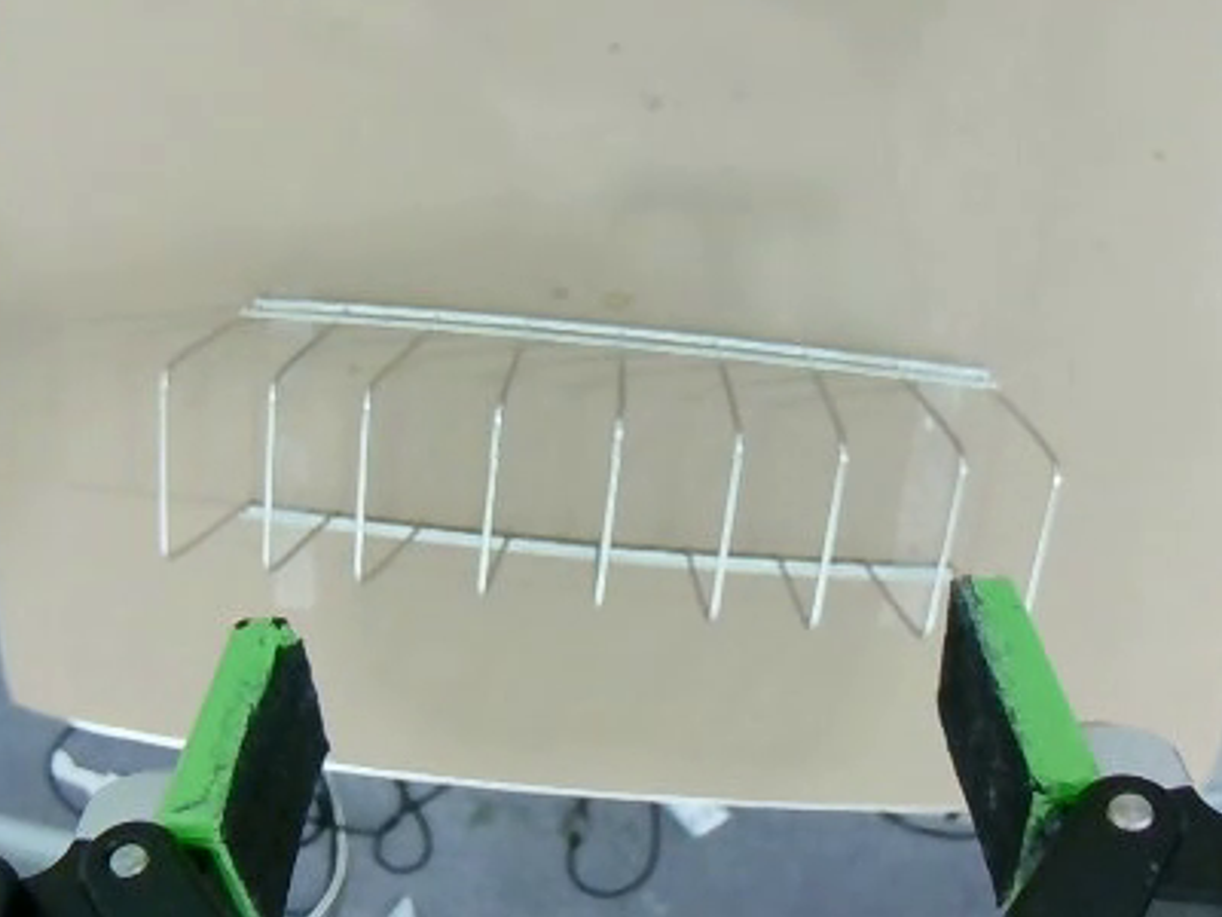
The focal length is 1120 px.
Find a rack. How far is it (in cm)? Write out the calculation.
Position in the image: (710, 460)
Edges: (592, 597), (620, 326)
Span in pixels = √((620 - 592)² + (597 - 326)²) = 272 px
Actual span ≈ 11.4 cm
Depth = focal length × actual span / span in pixels = 1120 × 11.4 / 272 = 46.9 cm
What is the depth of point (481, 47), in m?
0.412
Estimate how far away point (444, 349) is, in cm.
43.6
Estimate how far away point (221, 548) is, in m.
0.452
